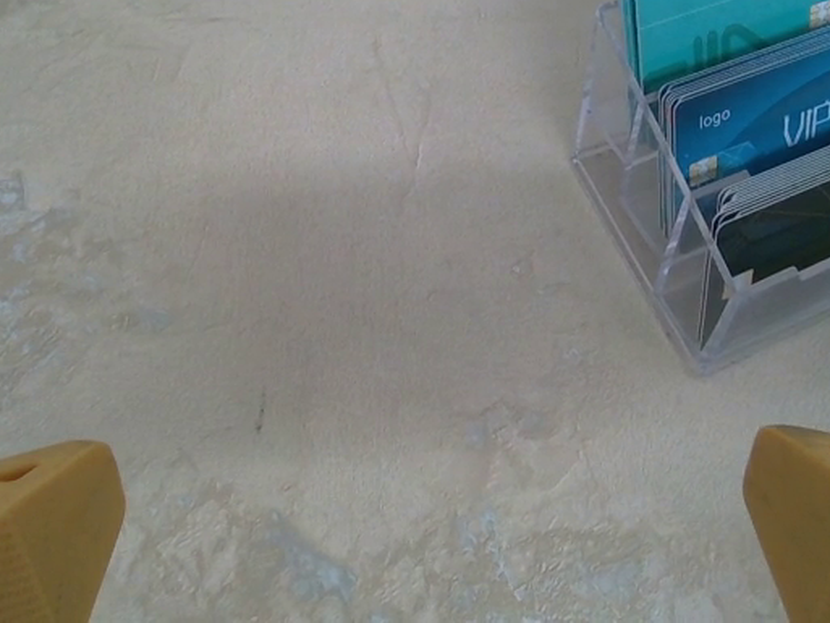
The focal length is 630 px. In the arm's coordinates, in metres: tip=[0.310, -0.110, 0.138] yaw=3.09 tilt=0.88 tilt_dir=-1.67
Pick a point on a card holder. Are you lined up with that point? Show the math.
Card holder: pixel (623, 152)
Going straight down, the gripper lands at: (401, 489)
Error right in the image ≈ 0.074 m
Error up in the image ≈ 0.109 m
Image right, in the arm's axes = (cos(yaw), sin(yaw)) = (cos(3.09), sin(3.09)) = (-0.999, 0.052)
Image up, in the arm's axes = (-sin(yaw), cos(yaw)) = (-0.052, -0.999)
Move = error right × image right + error up × image up = 0.074 × (-0.999, 0.052) + 0.109 × (-0.052, -0.999) = (-0.080, -0.105) m
Goal = tip + move = (0.310, -0.110) + (-0.080, -0.105) = (0.230, -0.215) m
Distance to move = √((-0.080)² + (-0.105)²) = 0.132 m
Lined up (within 0.02 m)? 0.132 ≥ 0.02, so no
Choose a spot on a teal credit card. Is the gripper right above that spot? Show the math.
Teal credit card: pixel (724, 8)
Going straight down, the gripper lands at: (401, 489)
Error right in the image ≈ 0.102 m
Error up in the image ≈ 0.145 m
Image right, in the arm's axes = (cos(yaw), sin(yaw)) = (cos(3.09), sin(3.09)) = (-0.999, 0.052)
Image up, in the arm's axes = (-sin(yaw), cos(yaw)) = (-0.052, -0.999)
Move = error right × image right + error up × image up = 0.102 × (-0.999, 0.052) + 0.145 × (-0.052, -0.999) = (-0.109, -0.140) m
Goal = tip + move = (0.310, -0.110) + (-0.109, -0.140) = (0.201, -0.250) m
Distance to move = √((-0.109)² + (-0.140)²) = 0.177 m
Lined up (within 0.02 m)? 0.177 ≥ 0.02, so no
